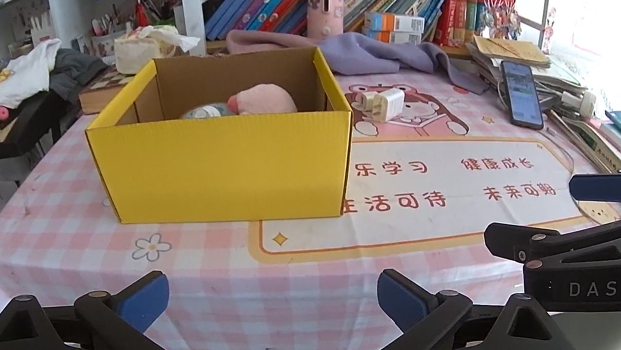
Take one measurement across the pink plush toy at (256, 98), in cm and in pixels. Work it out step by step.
True size ≈ 7.9 cm
Edge pixels: (228, 100), (291, 97)
Apparent size = √((291 − 228)² + (100 − 97)²) = 63 px
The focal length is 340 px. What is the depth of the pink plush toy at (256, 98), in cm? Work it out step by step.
Depth = focal length × true size / apparent size = 340 × 7.9 / 63 = 42.6 cm
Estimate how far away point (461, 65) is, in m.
0.750
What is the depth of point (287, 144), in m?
0.289
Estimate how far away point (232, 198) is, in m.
0.326
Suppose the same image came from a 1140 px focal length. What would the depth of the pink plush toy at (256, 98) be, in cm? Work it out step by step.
Depth = focal length × true size / apparent size = 1140 × 7.9 / 63 = 143.0 cm
